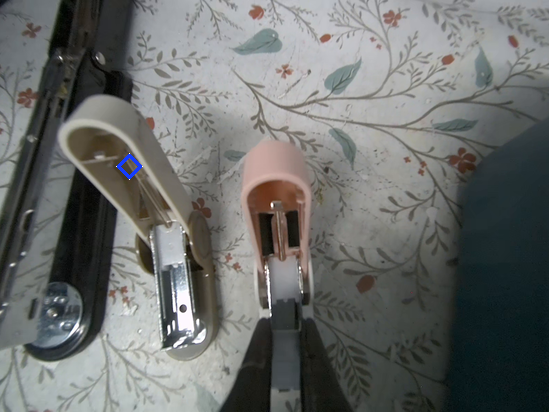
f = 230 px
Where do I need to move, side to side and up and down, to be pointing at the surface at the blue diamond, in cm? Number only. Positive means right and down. -5.6, -5.9
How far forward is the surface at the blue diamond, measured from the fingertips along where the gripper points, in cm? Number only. 2.0
